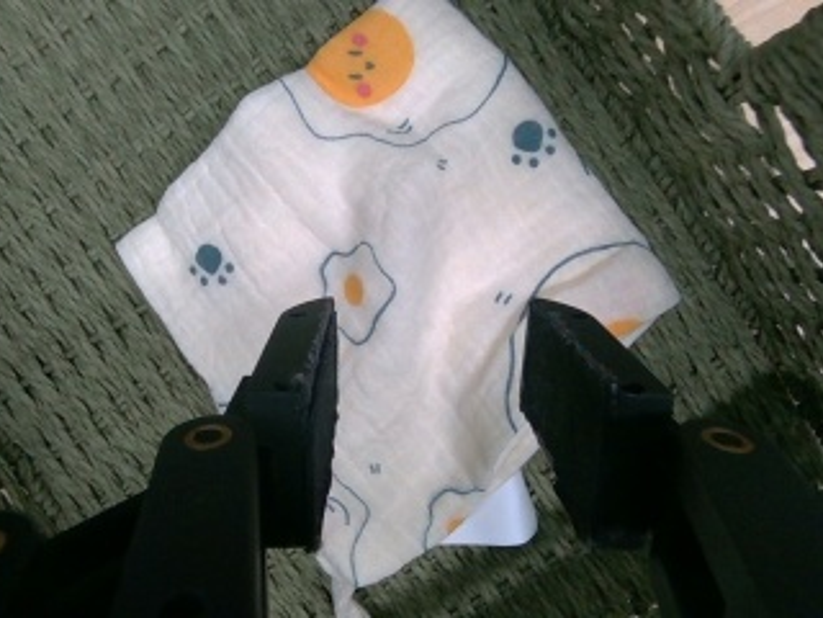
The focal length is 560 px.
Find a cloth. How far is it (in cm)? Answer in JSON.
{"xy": [389, 189], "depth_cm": 17.5}
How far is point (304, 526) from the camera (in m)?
0.077
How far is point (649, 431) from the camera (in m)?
0.072
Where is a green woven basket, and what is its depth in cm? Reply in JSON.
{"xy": [29, 109], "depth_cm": 20.4}
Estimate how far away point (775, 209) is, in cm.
14.7
